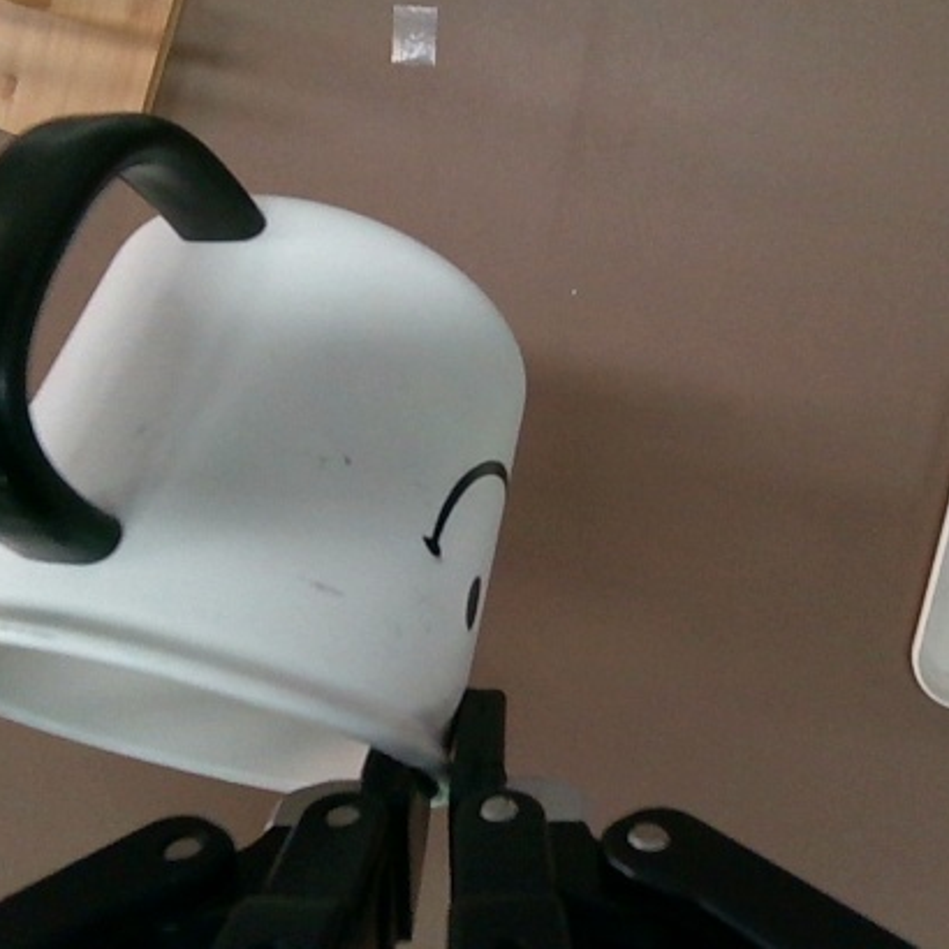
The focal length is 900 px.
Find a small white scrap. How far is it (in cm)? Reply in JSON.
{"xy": [415, 24], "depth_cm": 47.8}
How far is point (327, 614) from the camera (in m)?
0.126
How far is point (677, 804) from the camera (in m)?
0.562
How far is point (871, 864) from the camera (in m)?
0.562
